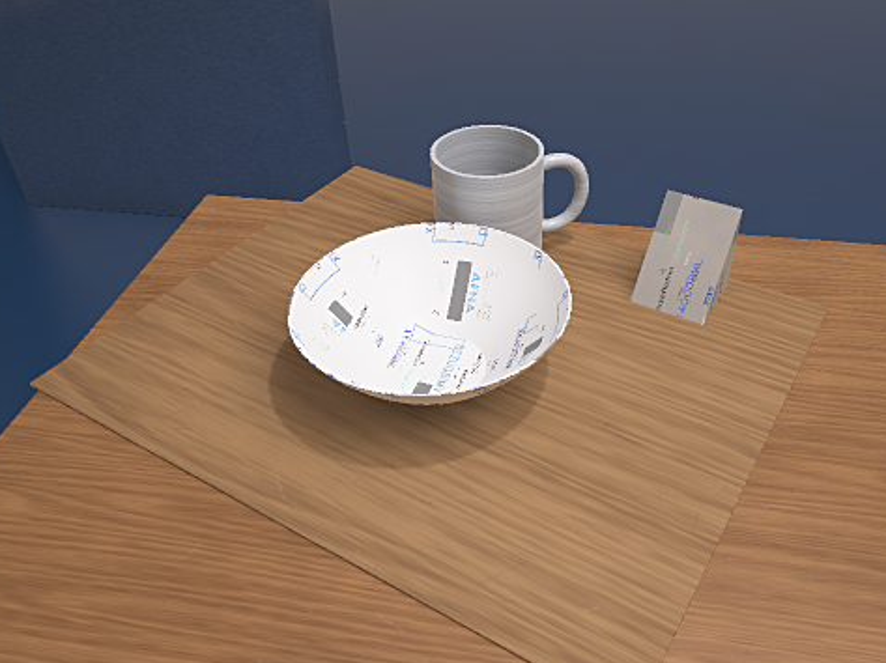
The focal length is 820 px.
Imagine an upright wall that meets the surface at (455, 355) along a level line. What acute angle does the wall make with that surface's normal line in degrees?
0
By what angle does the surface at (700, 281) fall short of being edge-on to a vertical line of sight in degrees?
38
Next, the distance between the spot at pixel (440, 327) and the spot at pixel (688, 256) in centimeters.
17.5
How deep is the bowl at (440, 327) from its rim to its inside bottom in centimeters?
5.5
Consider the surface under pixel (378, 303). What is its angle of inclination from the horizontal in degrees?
45
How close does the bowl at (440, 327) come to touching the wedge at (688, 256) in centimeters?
8.5
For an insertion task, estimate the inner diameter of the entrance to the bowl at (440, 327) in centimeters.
16.4
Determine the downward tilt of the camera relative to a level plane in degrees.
39
